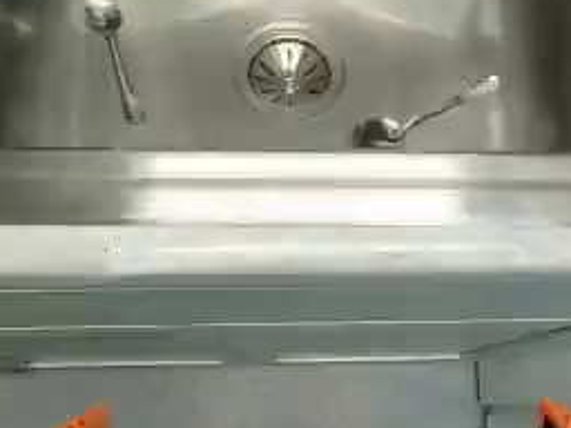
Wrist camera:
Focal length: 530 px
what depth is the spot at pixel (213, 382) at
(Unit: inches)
39 in
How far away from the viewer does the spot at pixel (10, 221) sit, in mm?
281 mm
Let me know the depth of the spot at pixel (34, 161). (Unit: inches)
11 in
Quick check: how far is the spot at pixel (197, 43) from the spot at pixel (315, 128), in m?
0.15 m
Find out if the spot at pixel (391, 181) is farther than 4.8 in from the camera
Yes
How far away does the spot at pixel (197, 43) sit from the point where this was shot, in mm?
561 mm
